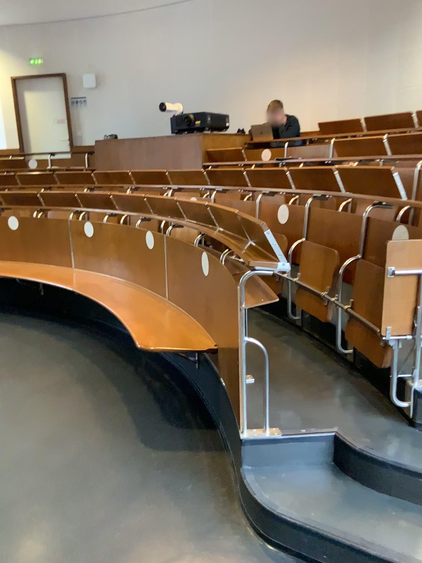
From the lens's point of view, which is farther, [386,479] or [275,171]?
[275,171]

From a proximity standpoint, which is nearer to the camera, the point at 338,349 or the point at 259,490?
the point at 259,490

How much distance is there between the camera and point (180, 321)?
3.00 m

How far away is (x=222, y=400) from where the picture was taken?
2.70 meters

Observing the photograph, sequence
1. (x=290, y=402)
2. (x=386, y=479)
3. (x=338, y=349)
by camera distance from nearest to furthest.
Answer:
(x=386, y=479)
(x=290, y=402)
(x=338, y=349)

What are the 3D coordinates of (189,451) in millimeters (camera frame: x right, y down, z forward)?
(-110, 919, 2449)

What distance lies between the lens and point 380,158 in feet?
8.93

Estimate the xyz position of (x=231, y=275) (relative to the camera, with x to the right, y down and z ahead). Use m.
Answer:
(0.10, 0.00, 2.23)

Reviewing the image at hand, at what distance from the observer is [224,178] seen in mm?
4301

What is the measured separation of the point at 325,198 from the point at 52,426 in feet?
7.17

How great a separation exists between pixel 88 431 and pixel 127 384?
573 millimetres

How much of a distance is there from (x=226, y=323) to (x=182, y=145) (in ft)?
9.43

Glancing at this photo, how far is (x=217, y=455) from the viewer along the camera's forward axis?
240cm

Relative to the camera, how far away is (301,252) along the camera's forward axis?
2998 mm

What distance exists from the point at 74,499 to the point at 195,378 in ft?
3.48

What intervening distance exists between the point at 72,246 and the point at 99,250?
41cm

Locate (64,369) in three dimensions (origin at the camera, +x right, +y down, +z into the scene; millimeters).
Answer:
(-1083, 696, 3459)

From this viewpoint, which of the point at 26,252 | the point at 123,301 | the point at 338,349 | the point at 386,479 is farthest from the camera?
the point at 26,252

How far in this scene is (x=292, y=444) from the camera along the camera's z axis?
6.76ft

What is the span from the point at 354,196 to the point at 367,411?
1316 mm

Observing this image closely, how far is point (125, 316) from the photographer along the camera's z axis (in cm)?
310

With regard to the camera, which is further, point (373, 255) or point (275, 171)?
point (275, 171)

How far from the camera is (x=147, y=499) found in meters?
2.12
